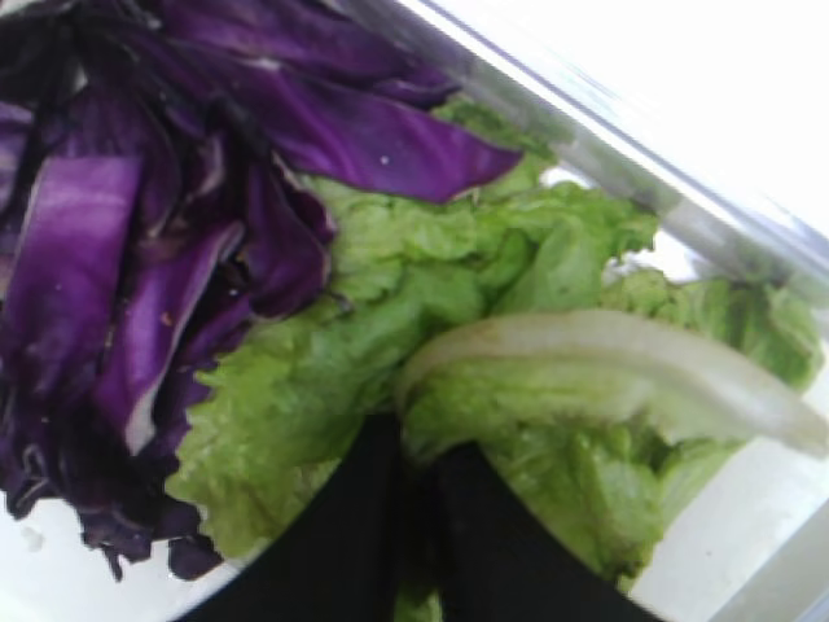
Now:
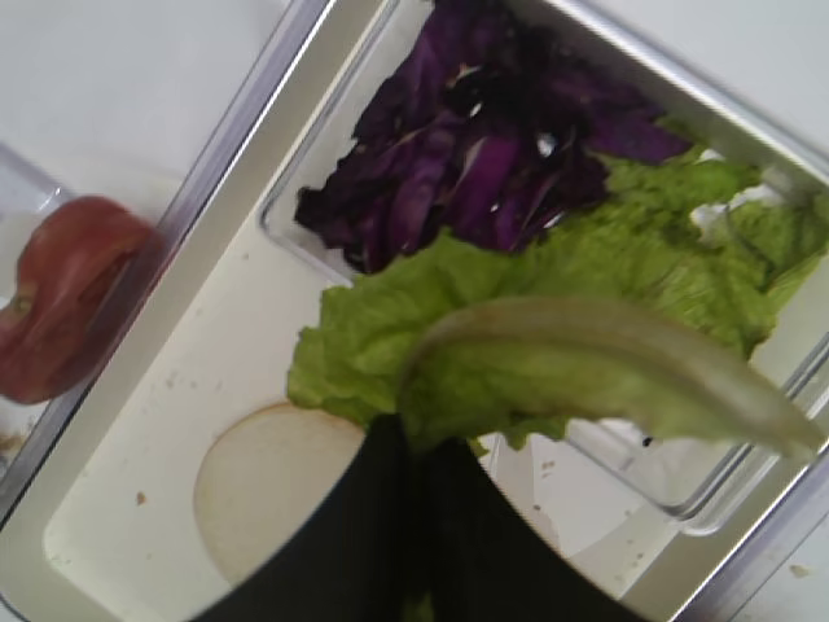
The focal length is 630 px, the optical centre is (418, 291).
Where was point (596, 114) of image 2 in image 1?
[299, 97]
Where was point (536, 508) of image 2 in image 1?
out of view
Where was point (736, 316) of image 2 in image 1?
[604, 526]
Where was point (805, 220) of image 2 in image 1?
[750, 317]
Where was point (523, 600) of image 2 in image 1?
on the gripper
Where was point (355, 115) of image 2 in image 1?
out of view
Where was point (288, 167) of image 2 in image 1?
out of view
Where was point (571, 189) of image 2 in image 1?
[266, 262]
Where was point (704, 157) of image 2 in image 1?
[545, 182]
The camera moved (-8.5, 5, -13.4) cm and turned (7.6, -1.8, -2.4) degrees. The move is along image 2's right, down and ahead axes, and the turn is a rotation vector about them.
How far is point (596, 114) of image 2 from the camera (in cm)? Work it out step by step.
Match in image 1: (299, 97)
Lens distortion: small
Corrected for the turn = (299, 97) rotated by (-7.6, 1.8, 2.4) degrees = (329, 182)
Disparity in x = 329 − 596 = -267 px
Pixels from centre = 329 − 418 = -89 px
Depth = (focal length × move right − pixels from centre × move ahead) / disparity = (630 × (-8.5) − (-89) × (-13.4)) / (-267) = (-5355 − 1192.6) / (-267) = -6547.6 / (-267) = 24.5 cm
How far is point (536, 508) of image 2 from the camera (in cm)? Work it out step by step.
Match in image 1: out of view, so can't triangulate
Depth by eye ≈ 28.4 cm
